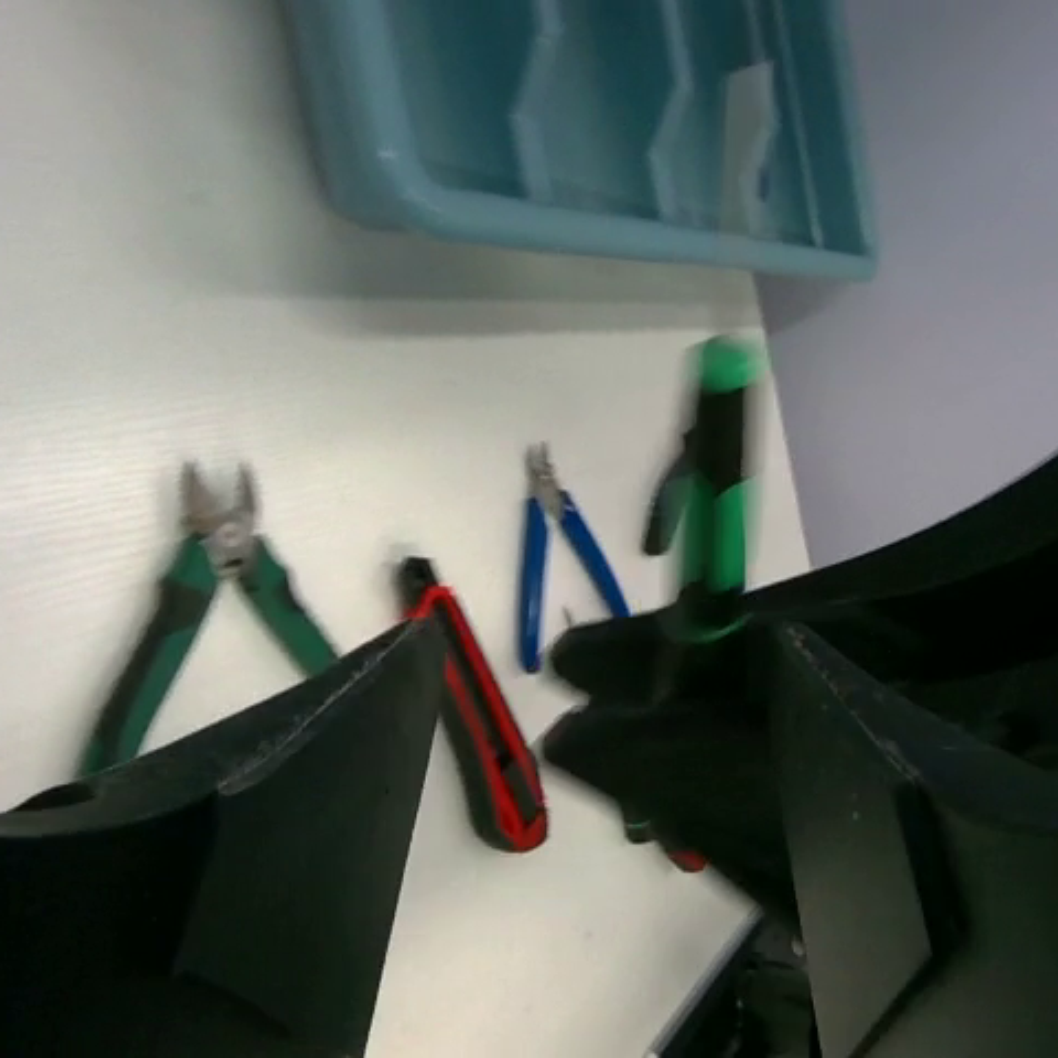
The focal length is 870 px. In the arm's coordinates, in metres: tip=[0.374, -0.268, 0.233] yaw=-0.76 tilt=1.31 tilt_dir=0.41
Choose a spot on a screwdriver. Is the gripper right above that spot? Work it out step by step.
Screwdriver: at (713, 497)
Going straight down, the gripper lands at: (55, 672)
Offset right in the image: about -0.011 m, after correcting for the viewing angle (in raw pixels, the point is right of the landing spot)
Offset up in the image: about 0.020 m
Image right, in the arm's axes = (cos(yaw), sin(yaw)) = (cos(-0.76), sin(-0.76)) = (0.725, -0.689)
Image up, in the arm's axes = (-sin(yaw), cos(yaw)) = (0.689, 0.725)
Move = offset right * image right + offset up * image up = -0.011 * (0.725, -0.689) + 0.020 * (0.689, 0.725) = (0.006, 0.022) m
Target = tip + move = (0.374, -0.268) + (0.006, 0.022) = (0.380, -0.246) m
Distance to move = sqrt(0.006^2 + 0.022^2) = 0.023 m
Lined up (within 0.02 m)? 0.023 >= 0.02, so no
